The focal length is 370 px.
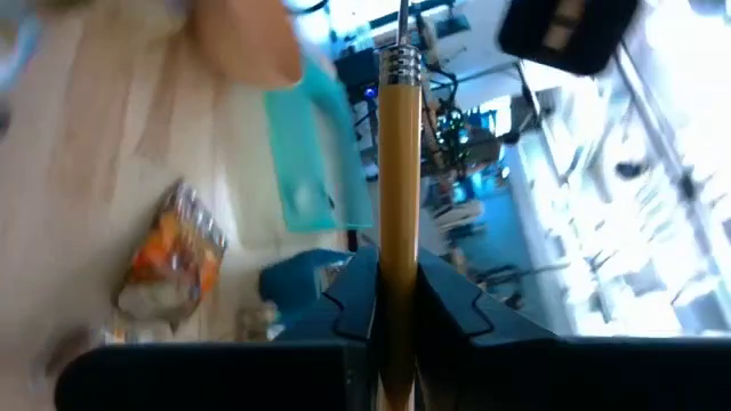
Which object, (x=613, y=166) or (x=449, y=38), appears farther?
(x=449, y=38)

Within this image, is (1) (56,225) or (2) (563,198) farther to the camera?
(2) (563,198)

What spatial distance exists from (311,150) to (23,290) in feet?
1.07

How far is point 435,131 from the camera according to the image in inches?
151.15

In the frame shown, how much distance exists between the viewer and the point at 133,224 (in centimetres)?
27.0

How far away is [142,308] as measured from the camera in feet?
0.80

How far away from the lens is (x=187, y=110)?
1.175 ft

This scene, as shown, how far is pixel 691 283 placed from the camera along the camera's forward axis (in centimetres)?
271.3

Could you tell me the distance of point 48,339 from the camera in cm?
20.2

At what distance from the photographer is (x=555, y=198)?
13.950 ft

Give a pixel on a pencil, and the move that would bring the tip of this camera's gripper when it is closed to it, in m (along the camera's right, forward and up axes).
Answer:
(398, 171), offset (-0.003, -0.023, 0.026)

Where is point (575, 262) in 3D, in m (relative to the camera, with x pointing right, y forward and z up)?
(2.254, 3.952, -0.632)

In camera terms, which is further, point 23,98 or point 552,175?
point 552,175

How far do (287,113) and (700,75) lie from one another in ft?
10.69

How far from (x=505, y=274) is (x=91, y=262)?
4.19 m

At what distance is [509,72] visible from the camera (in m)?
4.36

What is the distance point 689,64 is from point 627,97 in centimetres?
63.7

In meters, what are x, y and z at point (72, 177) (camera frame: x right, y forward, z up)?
(-0.188, 0.237, 0.016)
